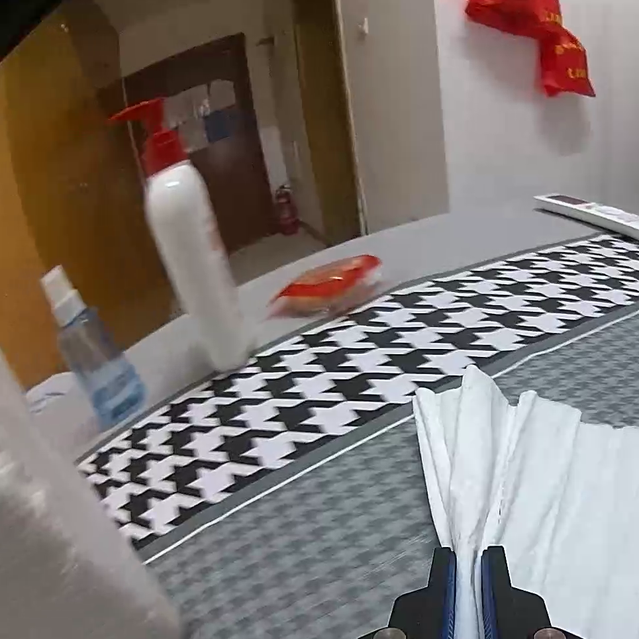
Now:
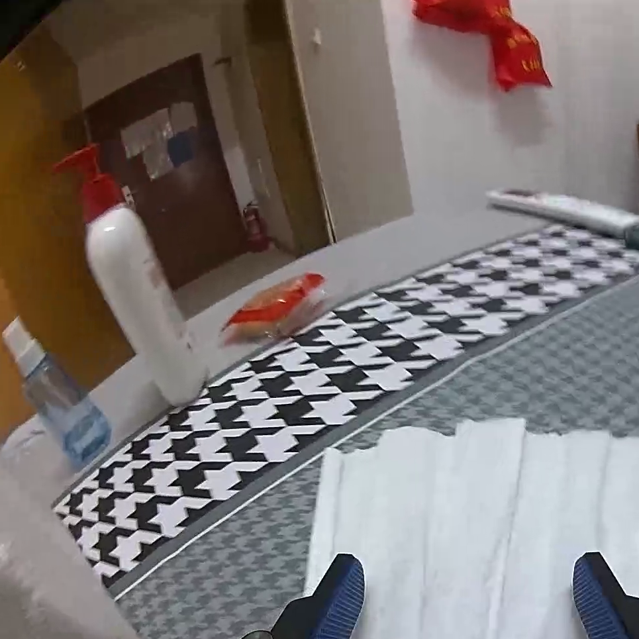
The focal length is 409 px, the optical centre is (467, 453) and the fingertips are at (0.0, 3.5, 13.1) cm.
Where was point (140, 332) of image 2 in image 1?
[192, 292]
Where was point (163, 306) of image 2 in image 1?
[218, 269]
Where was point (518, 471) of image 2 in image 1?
[571, 455]
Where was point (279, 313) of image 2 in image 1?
[335, 290]
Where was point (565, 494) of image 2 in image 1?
[618, 482]
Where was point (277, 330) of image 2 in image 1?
[331, 307]
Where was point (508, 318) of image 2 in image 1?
[565, 318]
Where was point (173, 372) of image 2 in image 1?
[223, 337]
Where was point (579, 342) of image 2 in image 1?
[633, 348]
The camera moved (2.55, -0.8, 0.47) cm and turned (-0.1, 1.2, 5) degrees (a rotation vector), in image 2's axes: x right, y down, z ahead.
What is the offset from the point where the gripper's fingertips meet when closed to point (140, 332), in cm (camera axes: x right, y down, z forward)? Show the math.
In image 1: (192, 292)
Lens distortion: too large to triangulate
Estimated depth ≈ 18.4 cm
Right of the camera ≈ -20.3 cm
Down from the camera ≈ -7.6 cm
Offset = (right, down, depth) - fingertips = (-20.3, -7.6, 18.4) - (0.0, 3.5, 13.1) = (-20.3, -11.1, 5.3) cm
Between the fingers? no
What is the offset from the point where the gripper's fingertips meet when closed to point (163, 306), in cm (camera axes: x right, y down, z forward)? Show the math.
In image 1: (218, 269)
Lens distortion: too large to triangulate
Estimated depth ≈ 19.3 cm
Right of the camera ≈ -19.3 cm
Down from the camera ≈ -9.4 cm
Offset = (right, down, depth) - fingertips = (-19.3, -9.4, 19.3) - (0.0, 3.5, 13.1) = (-19.3, -12.9, 6.2) cm
Between the fingers? no
